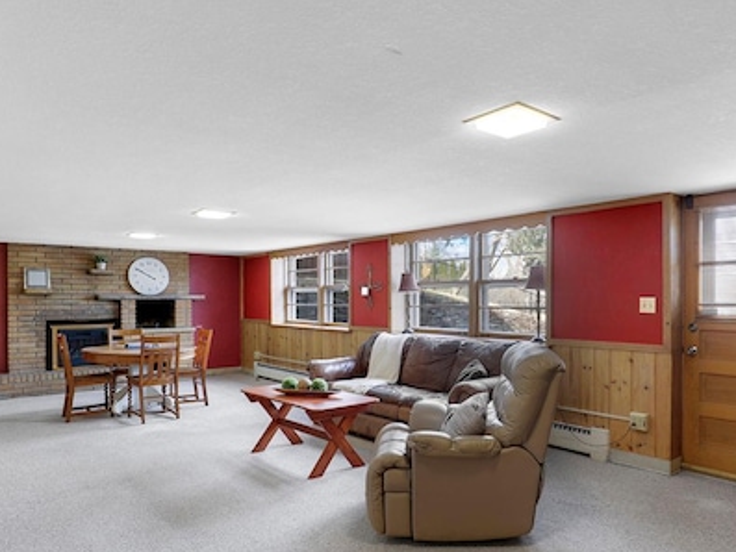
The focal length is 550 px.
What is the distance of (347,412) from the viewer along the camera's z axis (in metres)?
4.08

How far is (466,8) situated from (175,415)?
5494 millimetres

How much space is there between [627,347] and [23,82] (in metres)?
4.06

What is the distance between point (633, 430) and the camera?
4.09 metres

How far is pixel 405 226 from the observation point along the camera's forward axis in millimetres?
5949

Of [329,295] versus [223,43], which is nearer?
[223,43]

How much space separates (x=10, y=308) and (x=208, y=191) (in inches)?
203

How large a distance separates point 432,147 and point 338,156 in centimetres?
54

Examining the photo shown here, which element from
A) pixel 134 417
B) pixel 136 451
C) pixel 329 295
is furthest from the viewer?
pixel 329 295

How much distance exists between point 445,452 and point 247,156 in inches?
75.2

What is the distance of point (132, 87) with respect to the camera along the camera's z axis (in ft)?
7.02

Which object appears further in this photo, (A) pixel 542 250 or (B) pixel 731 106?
(A) pixel 542 250

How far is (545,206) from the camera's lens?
466 cm

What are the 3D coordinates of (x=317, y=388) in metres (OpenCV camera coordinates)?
(-0.39, 0.91, 4.45)

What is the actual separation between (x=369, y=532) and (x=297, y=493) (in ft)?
2.54

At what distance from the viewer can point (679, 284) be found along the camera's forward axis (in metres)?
4.00

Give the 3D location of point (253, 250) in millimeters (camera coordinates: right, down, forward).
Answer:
(-1783, -375, 8835)

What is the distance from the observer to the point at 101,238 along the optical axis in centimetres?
714

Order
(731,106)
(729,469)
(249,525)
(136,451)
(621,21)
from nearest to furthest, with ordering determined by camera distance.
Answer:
(621,21) < (731,106) < (249,525) < (729,469) < (136,451)

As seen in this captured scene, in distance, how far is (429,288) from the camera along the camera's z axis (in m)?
6.19

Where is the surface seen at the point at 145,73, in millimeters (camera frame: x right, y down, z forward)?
(-764, -698, 2002)

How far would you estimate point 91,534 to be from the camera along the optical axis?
3.03 metres

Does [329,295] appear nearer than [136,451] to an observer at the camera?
No
